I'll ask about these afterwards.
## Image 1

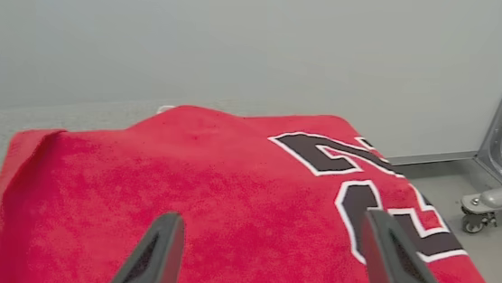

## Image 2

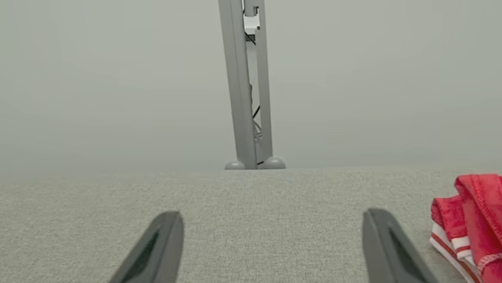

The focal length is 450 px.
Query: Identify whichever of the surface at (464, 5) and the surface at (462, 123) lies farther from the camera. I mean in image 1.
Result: The surface at (462, 123).
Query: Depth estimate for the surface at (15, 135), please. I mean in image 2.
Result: ~876mm.
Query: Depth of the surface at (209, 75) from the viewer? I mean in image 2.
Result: ~797mm.
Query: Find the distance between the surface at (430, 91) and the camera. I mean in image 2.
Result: ~774mm.
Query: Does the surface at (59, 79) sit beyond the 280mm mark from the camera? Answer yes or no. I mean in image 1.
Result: Yes.
